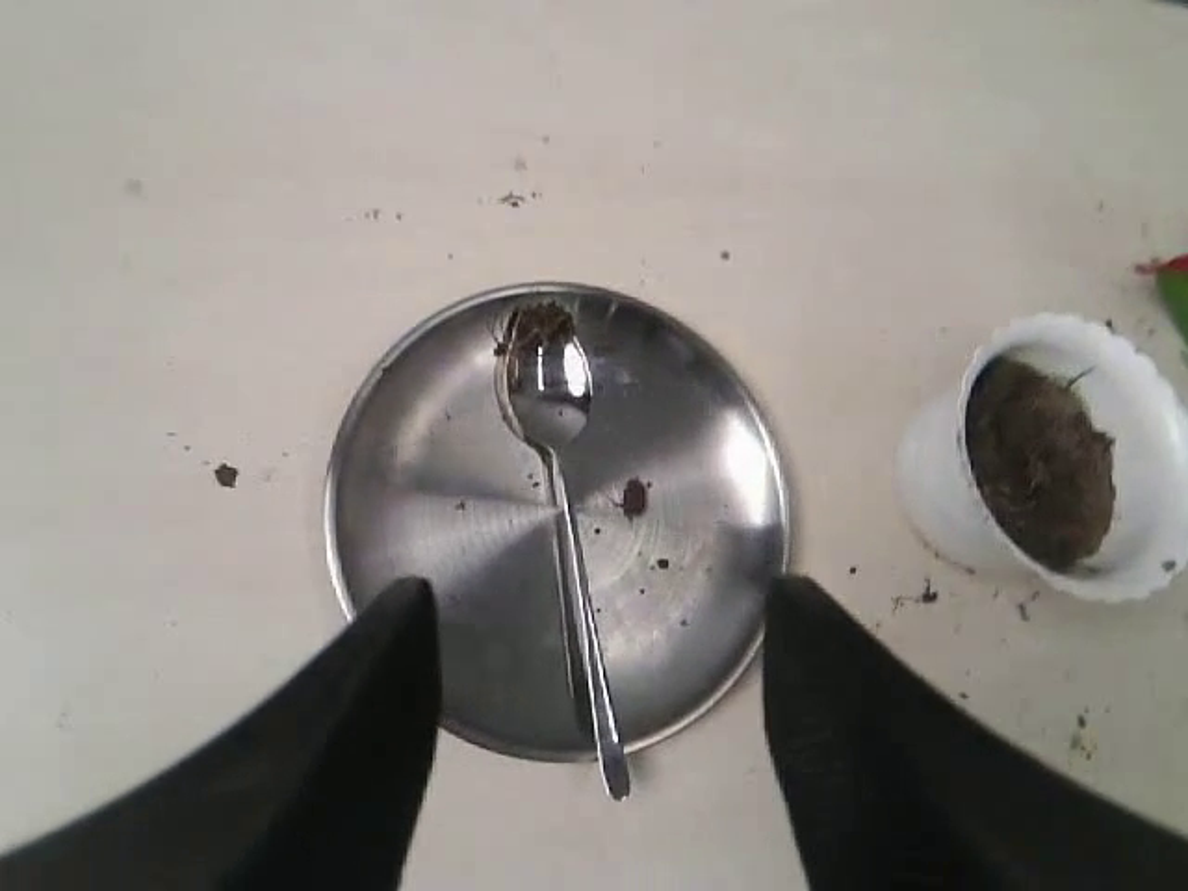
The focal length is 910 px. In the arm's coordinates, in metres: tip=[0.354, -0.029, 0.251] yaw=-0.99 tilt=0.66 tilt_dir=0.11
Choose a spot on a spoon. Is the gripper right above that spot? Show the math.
Spoon: at (546, 385)
Spot straight below the gripper: (375, 623)
Offset right in the picture ≈ 0.067 m
Offset up in the picture ≈ 0.101 m
Picture right, in the arm's axes = (cos(yaw), sin(yaw)) = (cos(-0.99), sin(-0.99)) = (0.549, -0.836)
Picture up, in the arm's axes = (-sin(yaw), cos(yaw)) = (0.836, 0.549)
Move = offset right · picture right + offset up · picture up = 0.067 · (0.549, -0.836) + 0.101 · (0.836, 0.549) = (0.121, -0.001) m
New position = tip + move = (0.354, -0.029) + (0.121, -0.001) = (0.475, -0.030) m
Length of the move = √(0.121² + (-0.001)²) = 0.121 m
Lined up (within 0.02 m)? 0.121 ≥ 0.02, so no
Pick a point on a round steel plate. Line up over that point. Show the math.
Round steel plate: at (435, 492)
Spot straight below the gripper: (375, 623)
Offset right in the picture ≈ 0.021 m
Offset up in the picture ≈ 0.052 m
Picture right, in the arm's axes = (cos(yaw), sin(yaw)) = (cos(-0.99), sin(-0.99)) = (0.549, -0.836)
Picture up, in the arm's axes = (-sin(yaw), cos(yaw)) = (0.836, 0.549)
Move = offset right · picture right + offset up · picture up = 0.021 · (0.549, -0.836) + 0.052 · (0.836, 0.549) = (0.055, 0.011) m
New position = tip + move = (0.354, -0.029) + (0.055, 0.011) = (0.409, -0.018) m
Length of the move = √(0.055² + 0.011²) = 0.056 m
Lined up before moving (within 0.02 m)? 0.056 ≥ 0.02, so no
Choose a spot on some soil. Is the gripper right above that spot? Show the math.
Soil: at (1042, 459)
Spot straight below the gripper: (375, 623)
Offset right in the picture ≈ 0.281 m
Offset up in the picture ≈ 0.071 m
Picture right, in the arm's axes = (cos(yaw), sin(yaw)) = (cos(-0.99), sin(-0.99)) = (0.549, -0.836)
Picture up, in the arm's axes = (-sin(yaw), cos(yaw)) = (0.836, 0.549)
Move = offset right · picture right + offset up · picture up = 0.281 · (0.549, -0.836) + 0.071 · (0.836, 0.549) = (0.214, -0.196) m
New position = tip + move = (0.354, -0.029) + (0.214, -0.196) = (0.568, -0.225) m
Length of the move = √(0.214² + (-0.196)²) = 0.290 m
Lined up (within 0.02 m)? 0.290 ≥ 0.02, so no
